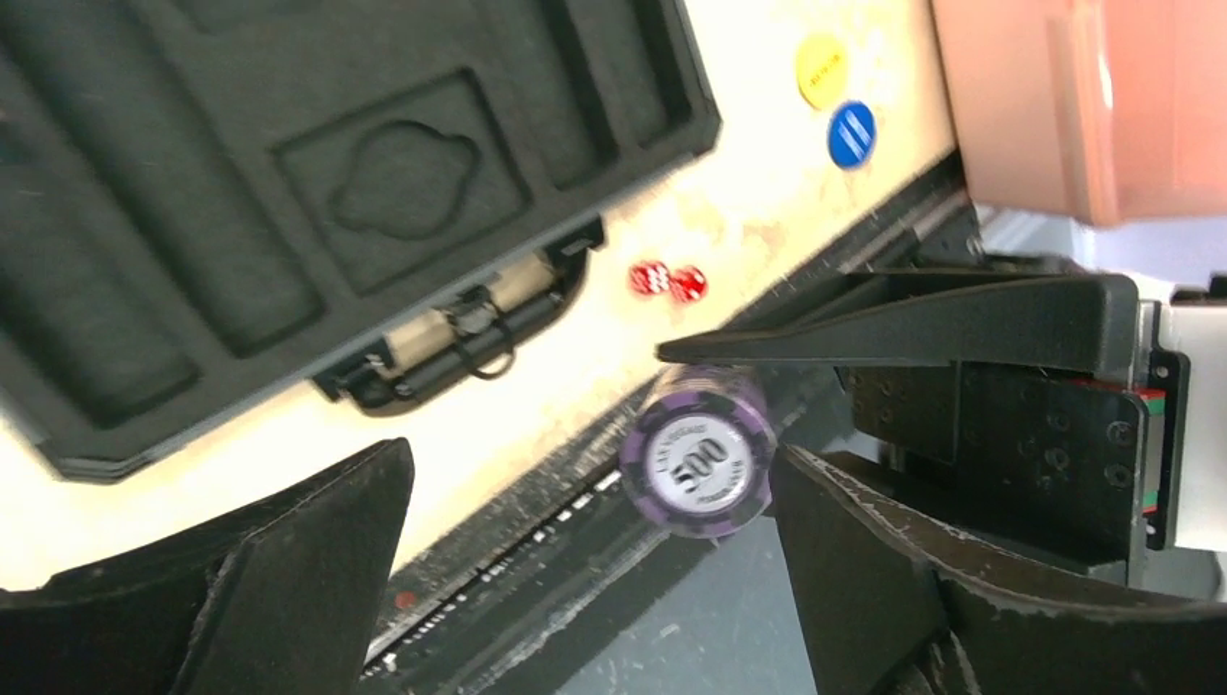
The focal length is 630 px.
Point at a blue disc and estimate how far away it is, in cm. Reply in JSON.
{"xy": [851, 133], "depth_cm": 46.3}
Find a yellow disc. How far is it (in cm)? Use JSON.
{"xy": [821, 70], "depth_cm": 43.6}
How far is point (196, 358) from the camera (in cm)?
24.0
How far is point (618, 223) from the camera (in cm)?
38.2
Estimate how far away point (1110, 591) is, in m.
0.066
